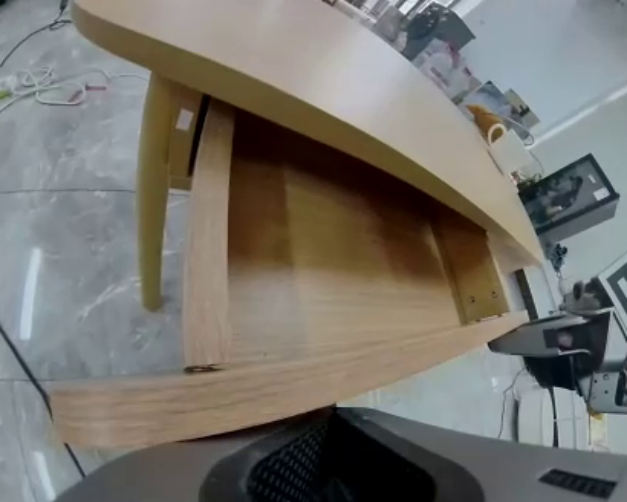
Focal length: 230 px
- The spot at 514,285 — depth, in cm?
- 174.1 centimetres.
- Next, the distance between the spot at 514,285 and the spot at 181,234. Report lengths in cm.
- 260.7 centimetres.
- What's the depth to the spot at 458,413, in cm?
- 68.4 centimetres.
